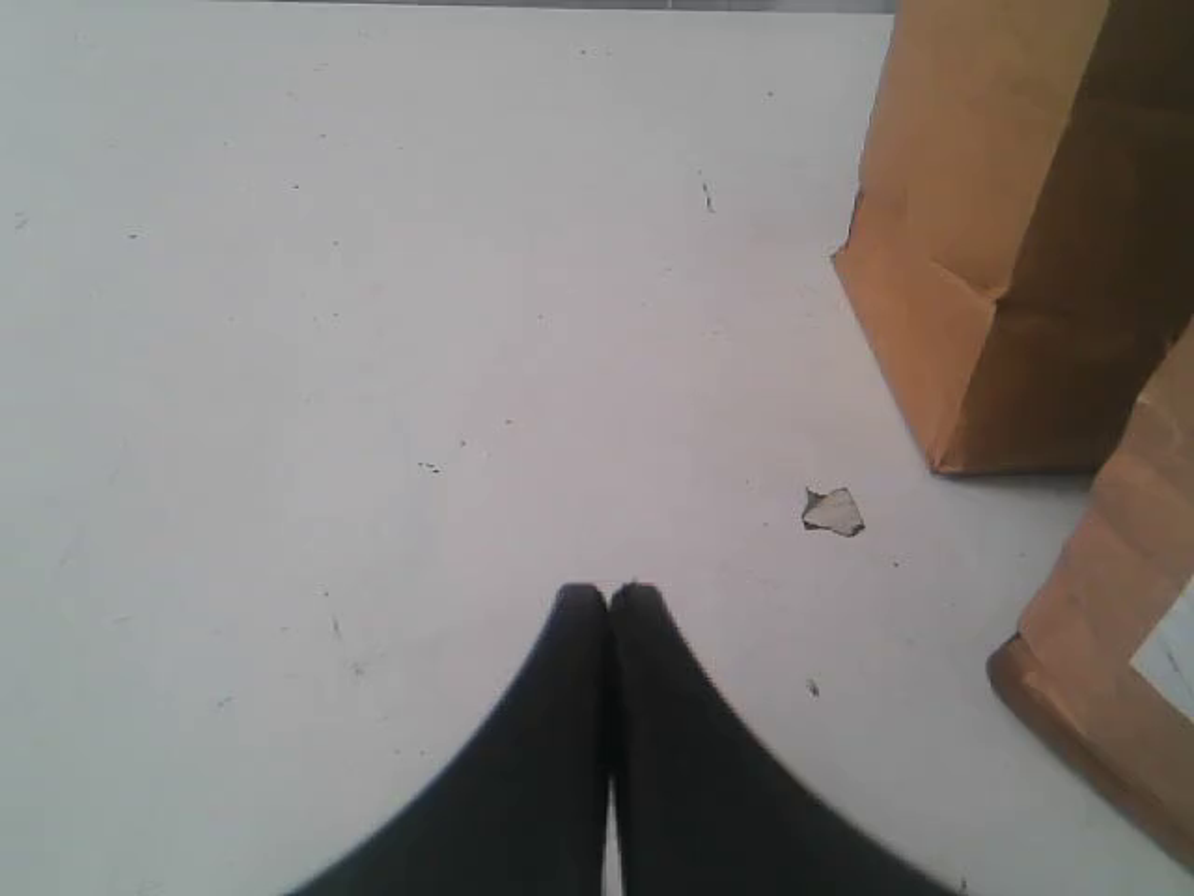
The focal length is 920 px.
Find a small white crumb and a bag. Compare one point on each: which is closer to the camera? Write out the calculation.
Small white crumb: pixel (833, 510), depth ~ 31.4 cm
Bag: pixel (1017, 224), depth ~ 25.0 cm
Depths: 25.0 < 31.4
Closer to the camera: bag
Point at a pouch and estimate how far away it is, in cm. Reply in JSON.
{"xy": [1120, 618], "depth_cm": 21.7}
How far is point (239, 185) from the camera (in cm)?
47.0
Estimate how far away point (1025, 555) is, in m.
0.30
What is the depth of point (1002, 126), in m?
0.25
